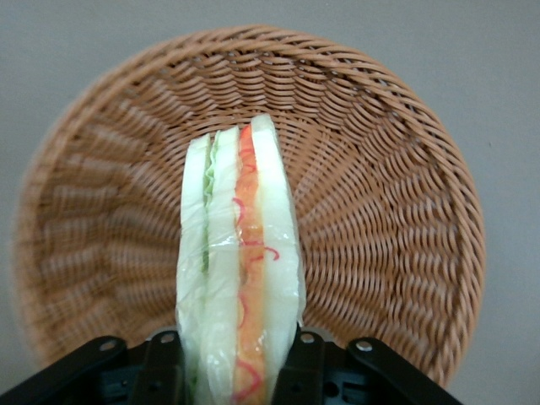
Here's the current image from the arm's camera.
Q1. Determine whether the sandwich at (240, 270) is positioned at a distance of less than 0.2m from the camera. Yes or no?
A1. Yes.

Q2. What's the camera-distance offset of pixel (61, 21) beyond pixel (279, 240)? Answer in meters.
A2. ~0.102m.

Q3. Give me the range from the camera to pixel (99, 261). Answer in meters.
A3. ~0.240m.

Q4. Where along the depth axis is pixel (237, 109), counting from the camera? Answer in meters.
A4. ~0.234m.

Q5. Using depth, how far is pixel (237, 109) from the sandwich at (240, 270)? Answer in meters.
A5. ~0.142m.

